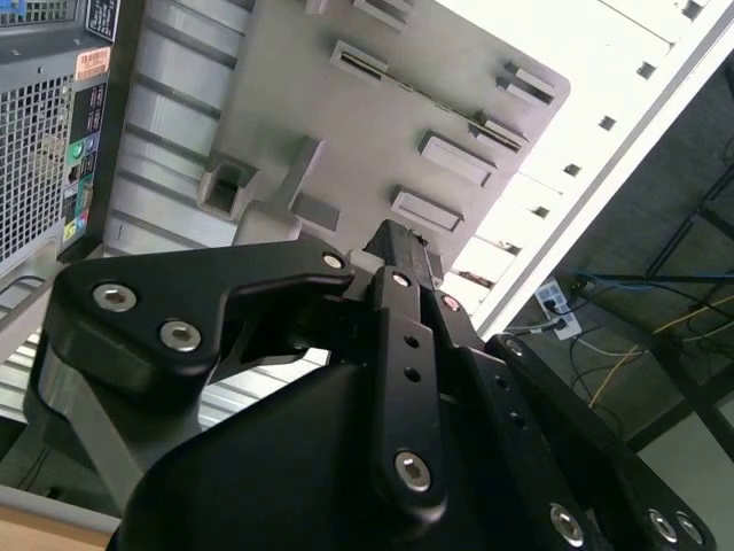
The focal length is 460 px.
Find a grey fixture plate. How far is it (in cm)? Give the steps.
Position in the image: (291, 96)
Opposite edges: (245, 42), (501, 192)
Size in the image = √((501 - 245)² + (192 - 42)²) = 297 px
Real size ≈ 21.5 cm
Distance from the camera = focal length · real size / size in the image = 460 · 21.5 / 297 = 33.3 cm
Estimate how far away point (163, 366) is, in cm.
6.6
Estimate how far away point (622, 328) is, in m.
1.402
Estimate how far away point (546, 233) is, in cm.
38.1
